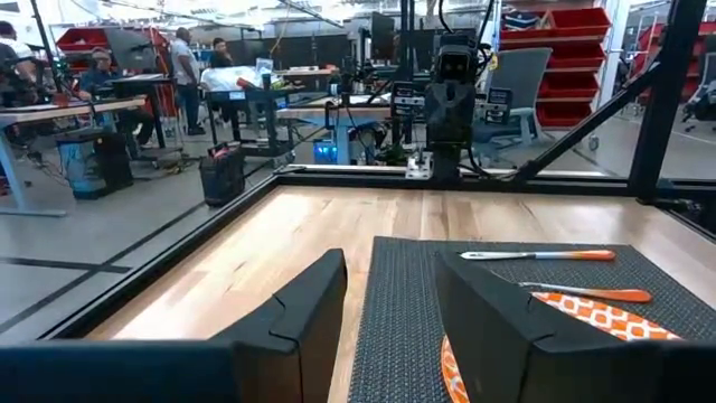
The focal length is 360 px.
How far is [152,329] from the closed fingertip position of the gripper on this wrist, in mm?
353

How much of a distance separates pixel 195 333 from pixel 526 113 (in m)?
2.938

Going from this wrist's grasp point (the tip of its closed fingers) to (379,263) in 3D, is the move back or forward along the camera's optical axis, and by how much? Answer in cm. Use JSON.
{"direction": "forward", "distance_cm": 36.1}

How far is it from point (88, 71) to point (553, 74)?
17.776 ft

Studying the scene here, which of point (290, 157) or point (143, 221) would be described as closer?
point (143, 221)

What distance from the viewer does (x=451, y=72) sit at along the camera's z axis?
0.562 meters

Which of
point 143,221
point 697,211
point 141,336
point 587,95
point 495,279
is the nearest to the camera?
point 495,279

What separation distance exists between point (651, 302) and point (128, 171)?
4493 mm

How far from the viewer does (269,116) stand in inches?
158.25

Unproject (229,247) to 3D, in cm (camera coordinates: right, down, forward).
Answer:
(-19.2, 6.4, 53.2)

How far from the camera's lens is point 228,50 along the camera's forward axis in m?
4.423

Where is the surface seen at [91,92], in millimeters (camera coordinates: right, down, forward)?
(-2759, -1150, 3667)

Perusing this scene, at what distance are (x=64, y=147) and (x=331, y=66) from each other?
2.893 m

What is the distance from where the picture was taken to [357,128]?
8.172 feet

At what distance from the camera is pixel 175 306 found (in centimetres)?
39.9

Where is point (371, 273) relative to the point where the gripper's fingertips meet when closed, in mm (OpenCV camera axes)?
(4, 66, 341)

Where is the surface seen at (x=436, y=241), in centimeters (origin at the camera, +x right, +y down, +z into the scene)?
(11.1, 5.3, 52.6)

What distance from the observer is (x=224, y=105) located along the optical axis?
441.5 cm

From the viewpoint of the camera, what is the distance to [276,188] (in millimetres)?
802

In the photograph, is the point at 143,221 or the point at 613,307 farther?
the point at 143,221

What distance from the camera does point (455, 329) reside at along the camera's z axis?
9.4 cm

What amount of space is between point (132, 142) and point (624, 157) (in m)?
5.542

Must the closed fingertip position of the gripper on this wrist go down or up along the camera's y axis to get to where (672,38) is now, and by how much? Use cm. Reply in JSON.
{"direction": "up", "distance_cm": 29.4}

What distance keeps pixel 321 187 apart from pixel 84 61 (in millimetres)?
4302

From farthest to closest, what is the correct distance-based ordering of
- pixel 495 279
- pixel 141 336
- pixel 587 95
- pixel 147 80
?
pixel 587 95 → pixel 147 80 → pixel 141 336 → pixel 495 279

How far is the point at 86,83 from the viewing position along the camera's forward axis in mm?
3645
